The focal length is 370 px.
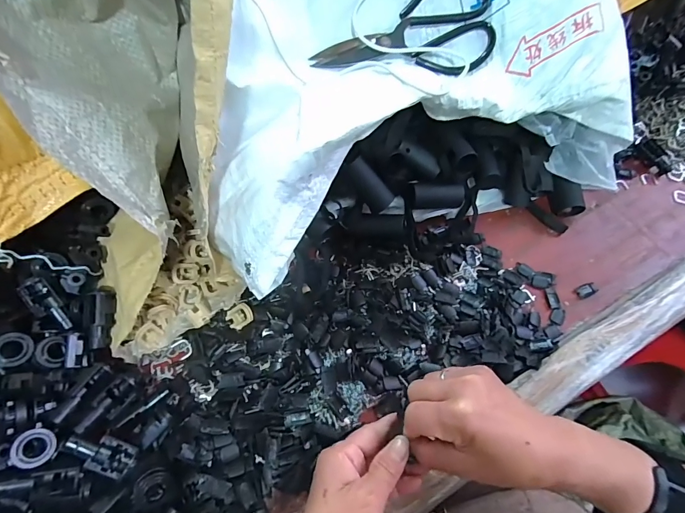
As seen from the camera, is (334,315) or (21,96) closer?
(21,96)

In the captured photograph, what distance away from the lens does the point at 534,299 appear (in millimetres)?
407

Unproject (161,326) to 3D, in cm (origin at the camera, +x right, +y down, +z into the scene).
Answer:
(-18.4, 7.2, 38.0)

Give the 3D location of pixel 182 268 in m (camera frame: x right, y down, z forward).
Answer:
(-0.165, 0.013, 0.386)

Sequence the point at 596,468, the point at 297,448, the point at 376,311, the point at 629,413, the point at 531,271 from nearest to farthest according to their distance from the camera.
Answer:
the point at 596,468
the point at 297,448
the point at 376,311
the point at 531,271
the point at 629,413

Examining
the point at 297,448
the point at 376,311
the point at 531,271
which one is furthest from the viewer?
the point at 531,271

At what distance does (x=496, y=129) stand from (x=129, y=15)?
37.9 cm

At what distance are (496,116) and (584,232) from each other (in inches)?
7.32

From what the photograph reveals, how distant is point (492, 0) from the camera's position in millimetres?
406

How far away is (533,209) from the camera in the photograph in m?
0.46

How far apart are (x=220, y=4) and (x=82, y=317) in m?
0.30

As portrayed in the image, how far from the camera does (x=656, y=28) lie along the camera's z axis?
18.54 inches

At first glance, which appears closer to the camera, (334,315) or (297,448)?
(297,448)

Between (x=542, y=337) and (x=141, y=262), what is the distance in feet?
1.32

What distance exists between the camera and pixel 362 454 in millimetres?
262

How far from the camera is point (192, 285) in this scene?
384mm

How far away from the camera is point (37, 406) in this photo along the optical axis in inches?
12.16

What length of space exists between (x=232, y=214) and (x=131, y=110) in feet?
0.39

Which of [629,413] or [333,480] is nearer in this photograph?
[333,480]

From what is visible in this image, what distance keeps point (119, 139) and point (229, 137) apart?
0.353ft

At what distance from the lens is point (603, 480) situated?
220 mm

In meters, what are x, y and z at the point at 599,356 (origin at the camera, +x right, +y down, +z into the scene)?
(0.262, 0.102, 0.366)

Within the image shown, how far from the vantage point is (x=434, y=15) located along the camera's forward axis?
1.366 ft
